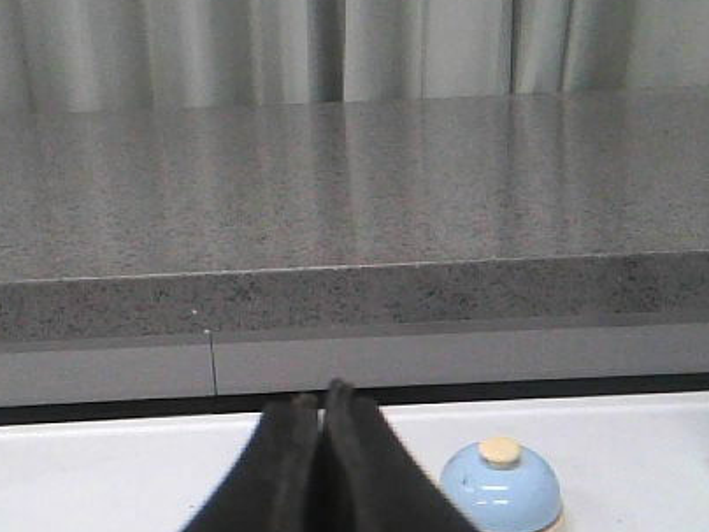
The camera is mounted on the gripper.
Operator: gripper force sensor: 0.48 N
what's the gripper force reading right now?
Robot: 0.48 N
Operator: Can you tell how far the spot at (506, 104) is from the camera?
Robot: ~105.2 centimeters
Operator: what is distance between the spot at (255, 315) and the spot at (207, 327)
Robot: ~3.0 centimeters
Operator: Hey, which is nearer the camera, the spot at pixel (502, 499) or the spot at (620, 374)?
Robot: the spot at pixel (502, 499)
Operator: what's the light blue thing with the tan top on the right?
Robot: It's a rounded, light blue object with a small tan knob on top, possibly a lidded pot or a bell.
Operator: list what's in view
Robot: gripper fingers, speckled grey ledge, pale curtain, white surface, small knobbed object
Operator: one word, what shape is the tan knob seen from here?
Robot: round
